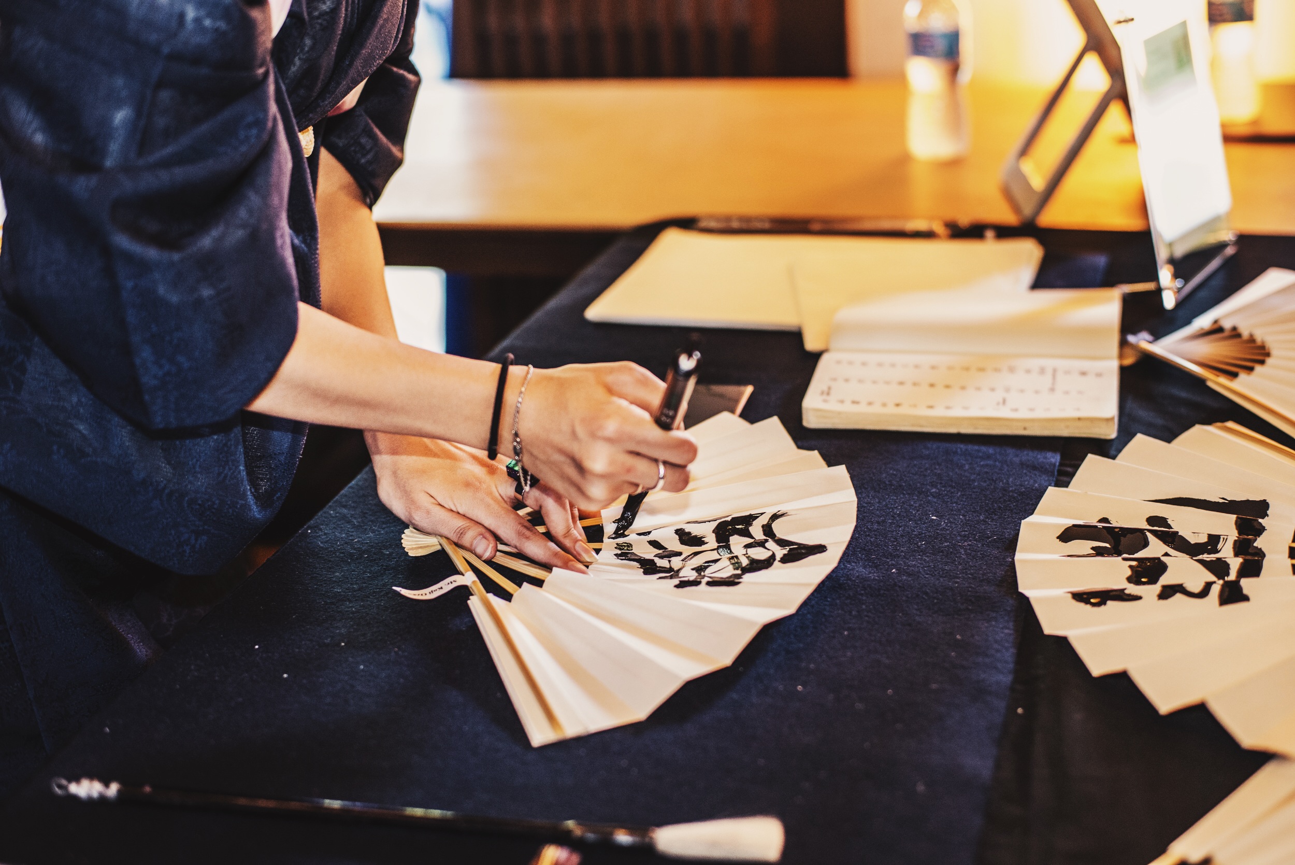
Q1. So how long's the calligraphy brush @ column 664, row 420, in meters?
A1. 0.112 m

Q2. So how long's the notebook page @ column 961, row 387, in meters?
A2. 0.203 m

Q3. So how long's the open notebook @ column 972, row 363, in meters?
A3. 0.205 m

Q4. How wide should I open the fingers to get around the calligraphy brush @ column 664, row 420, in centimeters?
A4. 1.3 cm

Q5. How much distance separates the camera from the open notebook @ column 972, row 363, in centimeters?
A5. 120.5 cm

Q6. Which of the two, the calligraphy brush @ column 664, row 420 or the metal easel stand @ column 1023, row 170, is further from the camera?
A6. The metal easel stand

